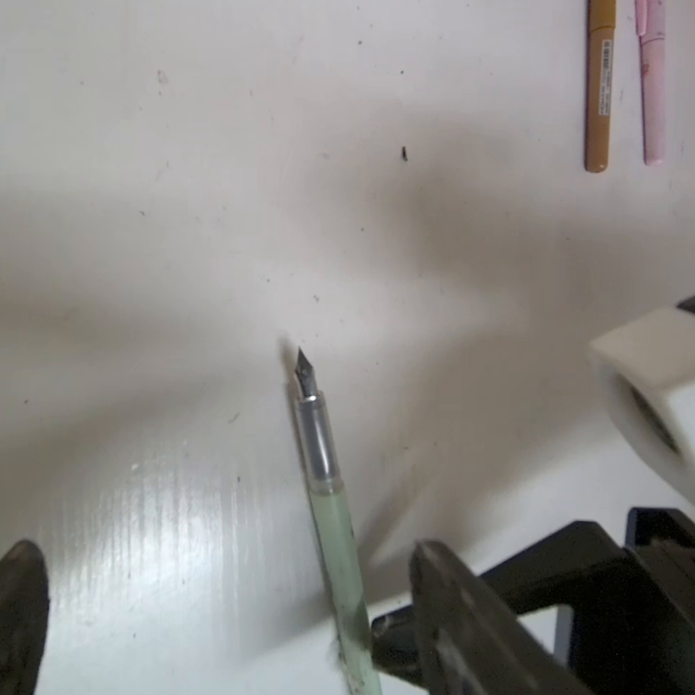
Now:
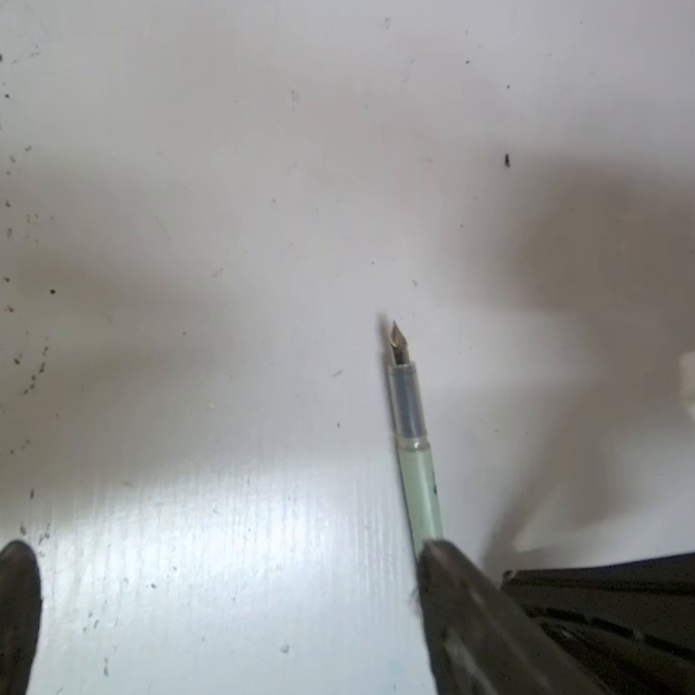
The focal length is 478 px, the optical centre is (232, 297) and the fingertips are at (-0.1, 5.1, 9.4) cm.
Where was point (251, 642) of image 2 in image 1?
out of view
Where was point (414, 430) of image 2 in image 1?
[327, 471]
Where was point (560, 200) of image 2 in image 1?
[455, 196]
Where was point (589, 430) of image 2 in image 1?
[485, 443]
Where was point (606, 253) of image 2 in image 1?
[498, 249]
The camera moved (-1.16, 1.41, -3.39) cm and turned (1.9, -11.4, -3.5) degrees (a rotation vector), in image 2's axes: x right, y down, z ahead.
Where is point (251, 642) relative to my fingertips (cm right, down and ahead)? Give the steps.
Match in image 1: out of view, so can't triangulate
Depth by eye ≈ 16.3 cm
Right of the camera ≈ 0.6 cm
Down from the camera ≈ 11.0 cm
From the fingertips = (right, down, depth) − fingertips = (0.6, 11.0, 16.3) − (-0.1, 5.1, 9.4) = (0.7, 5.9, 6.9) cm
Would closing now pinch that exact spot? no
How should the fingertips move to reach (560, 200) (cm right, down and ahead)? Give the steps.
Match in image 1: (455, 196)
Lens distortion: small
Without the rotation = (455, 196) rotated by (-1.9, 11.4, 3.5) degrees = (589, 219)
Disparity in x = 589 − 560 = 29 px
Pixels from centre = 589 − 232 = 357 px
Depth = (focal length × move right − pixels from centre × move ahead) ÷ disparity = (478 × (-1.16) − 357 × (-3.39)) ÷ 29 = (-554.48 − (-1210.23)) ÷ 29 = 655.75 ÷ 29 = 22.6 cm
Right of the camera ≈ 15.5 cm
Down from the camera ≈ -4.3 cm
From the fingertips = (right, down, depth) − fingertips = (15.5, -4.3, 22.6) − (-0.1, 5.1, 9.4) = (15.6, -9.4, 13.2) cm
Would closing now pinch that exact spot? no
